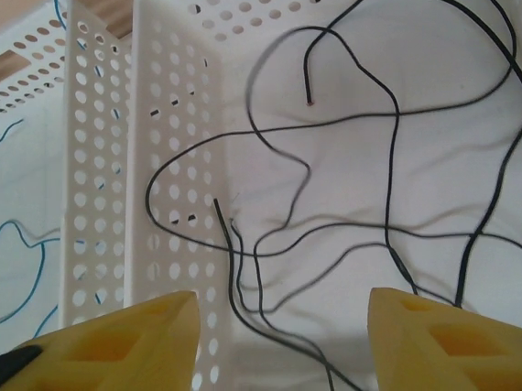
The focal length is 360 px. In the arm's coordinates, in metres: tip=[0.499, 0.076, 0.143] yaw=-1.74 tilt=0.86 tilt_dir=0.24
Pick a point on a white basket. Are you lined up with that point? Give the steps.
White basket: pixel (207, 17)
Where the gripper would land if lowered vertically: (378, 296)
Gap right in the image ≈ -0.086 m
Gap up in the image ≈ 0.180 m
Image right, in the arm's axes = (cos(yaw), sin(yaw)) = (cos(-1.74), sin(-1.74)) = (-0.168, -0.986)
Image up, in the arm's axes = (-sin(yaw), cos(yaw)) = (0.986, -0.168)
Move = gap right · image right + gap up · image up = -0.086 · (-0.168, -0.986) + 0.180 · (0.986, -0.168) = (0.192, 0.055) m
Goal = tip + move = (0.499, 0.076) + (0.192, 0.055) = (0.691, 0.131) m
Distance to move = √(0.192² + 0.055²) = 0.200 m
Lined up (within 0.02 m)? 0.200 ≥ 0.02, so no
